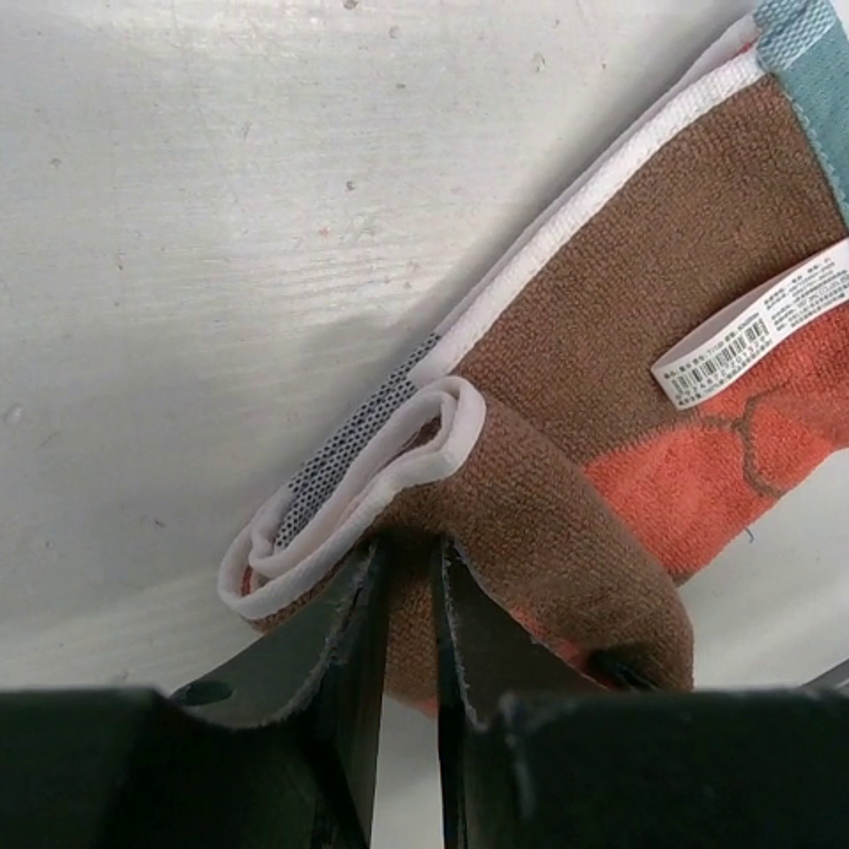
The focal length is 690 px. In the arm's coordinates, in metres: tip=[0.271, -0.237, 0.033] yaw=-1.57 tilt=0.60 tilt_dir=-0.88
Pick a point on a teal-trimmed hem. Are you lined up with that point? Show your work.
Teal-trimmed hem: pixel (805, 52)
Where the gripper would land if lowered vertically: (412, 544)
Gap right in the image ≈ 0.101 m
Gap up in the image ≈ 0.097 m
Image right, in the arm's axes = (cos(yaw), sin(yaw)) = (cos(-1.57), sin(-1.57)) = (0.001, -1.000)
Image up, in the arm's axes = (-sin(yaw), cos(yaw)) = (1.000, 0.001)
Move = gap right * image right + gap up * image up = 0.101 * (0.001, -1.000) + 0.097 * (1.000, 0.001) = (0.097, -0.101) m
Goal = tip + move = (0.271, -0.237) + (0.097, -0.101) = (0.368, -0.338) m
Length of the move = sqrt(0.097^2 + (-0.101)^2) = 0.140 m
Lined up (within 0.02 m)? 0.140 >= 0.02, so no
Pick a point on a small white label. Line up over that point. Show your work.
Small white label: pixel (734, 336)
Where the gripper would land if lowered vertically: (412, 544)
Gap right in the image ≈ 0.088 m
Gap up in the image ≈ 0.034 m
Image right, in the arm's axes = (cos(yaw), sin(yaw)) = (cos(-1.57), sin(-1.57)) = (0.001, -1.000)
Image up, in the arm's axes = (-sin(yaw), cos(yaw)) = (1.000, 0.001)
Move = gap right * image right + gap up * image up = 0.088 * (0.001, -1.000) + 0.034 * (1.000, 0.001) = (0.034, -0.088) m
Goal = tip + move = (0.271, -0.237) + (0.034, -0.088) = (0.305, -0.325) m
Length of the move = sqrt(0.034^2 + (-0.088)^2) = 0.094 m
Already lined up (within 0.02 m)? 0.094 >= 0.02, so no
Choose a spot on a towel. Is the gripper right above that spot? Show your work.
Towel: pixel (527, 437)
Where the gripper would land if lowered vertically: (412, 544)
Gap right in the image ≈ 0.025 m
Gap up in the image ≈ 0.023 m
Image right, in the arm's axes = (cos(yaw), sin(yaw)) = (cos(-1.57), sin(-1.57)) = (0.001, -1.000)
Image up, in the arm's axes = (-sin(yaw), cos(yaw)) = (1.000, 0.001)
Move = gap right * image right + gap up * image up = 0.025 * (0.001, -1.000) + 0.023 * (1.000, 0.001) = (0.023, -0.025) m
Goal = tip + move = (0.271, -0.237) + (0.023, -0.025) = (0.294, -0.262) m
Length of the move = sqrt(0.023^2 + (-0.025)^2) = 0.034 m
Lined up (within 0.02 m)? 0.034 >= 0.02, so no
